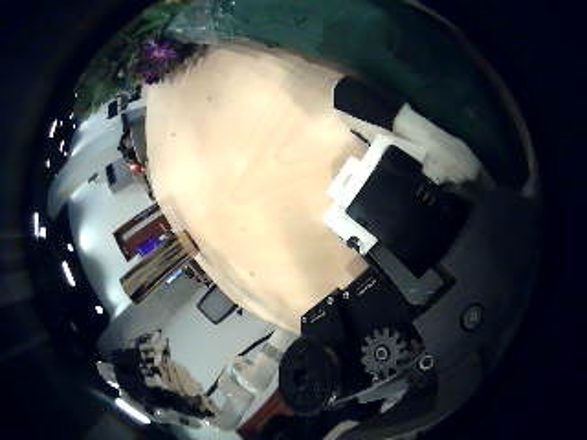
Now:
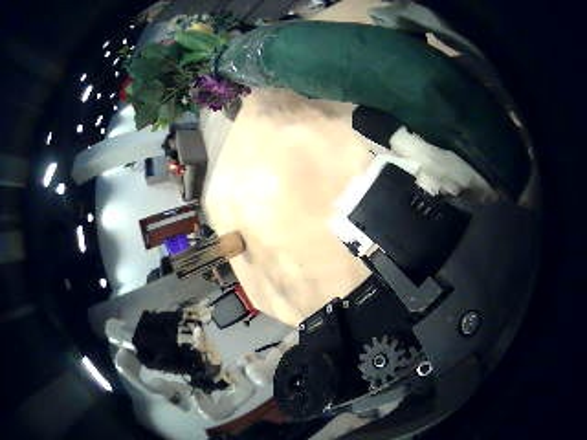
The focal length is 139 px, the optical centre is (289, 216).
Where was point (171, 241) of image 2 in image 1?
[147, 246]
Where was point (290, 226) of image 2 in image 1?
[217, 223]
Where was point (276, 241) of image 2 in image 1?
[214, 243]
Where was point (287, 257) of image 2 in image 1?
[232, 263]
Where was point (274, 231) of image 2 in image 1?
[207, 231]
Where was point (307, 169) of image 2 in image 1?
[204, 122]
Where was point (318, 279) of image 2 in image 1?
[276, 292]
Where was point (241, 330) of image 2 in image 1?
[237, 321]
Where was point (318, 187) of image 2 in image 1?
[224, 150]
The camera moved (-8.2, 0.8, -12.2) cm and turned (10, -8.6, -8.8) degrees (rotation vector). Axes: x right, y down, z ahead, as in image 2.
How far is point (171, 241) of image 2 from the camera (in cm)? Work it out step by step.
Match in image 1: (147, 246)
Lens distortion: too large to triangulate
Depth by eye ≈ 147.7 cm
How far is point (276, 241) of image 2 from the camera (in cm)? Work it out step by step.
Match in image 1: (214, 243)
Lens distortion: too large to triangulate
Depth by eye ≈ 38.0 cm
